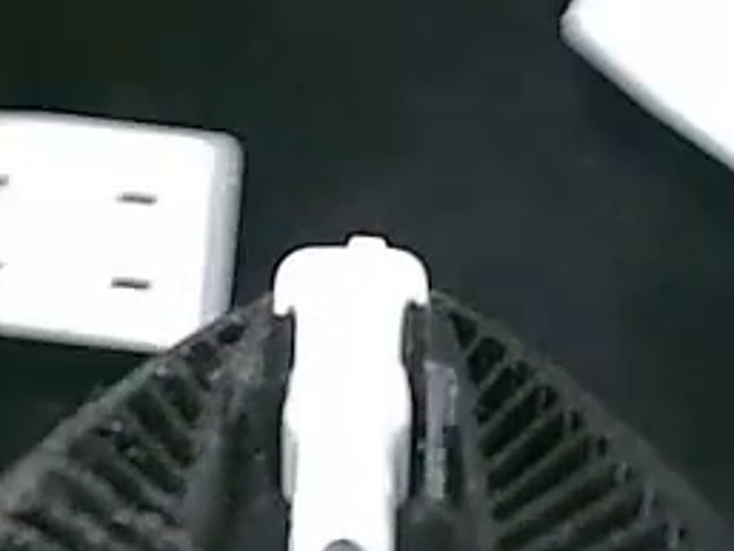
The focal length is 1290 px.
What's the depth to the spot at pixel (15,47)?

It's roughly 196mm from the lens.

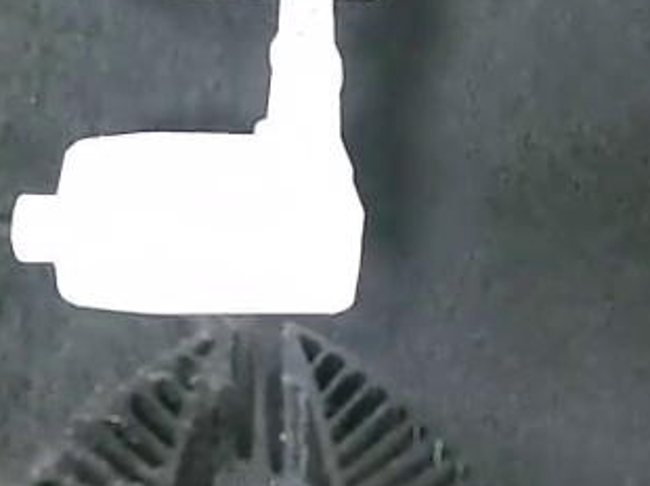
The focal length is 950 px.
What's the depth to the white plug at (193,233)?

It's roughly 152mm from the lens.

